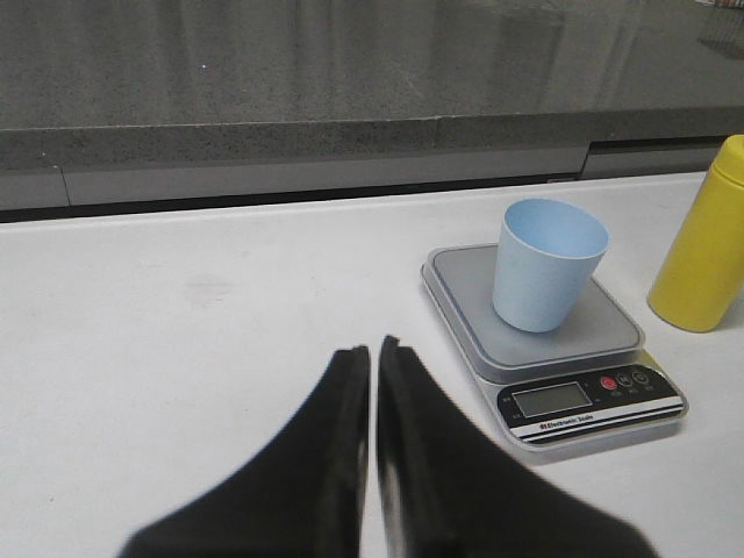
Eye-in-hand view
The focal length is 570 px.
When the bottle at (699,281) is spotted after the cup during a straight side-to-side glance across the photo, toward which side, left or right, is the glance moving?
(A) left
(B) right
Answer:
B
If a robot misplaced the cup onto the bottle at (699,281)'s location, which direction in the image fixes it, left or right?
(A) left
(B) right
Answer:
A
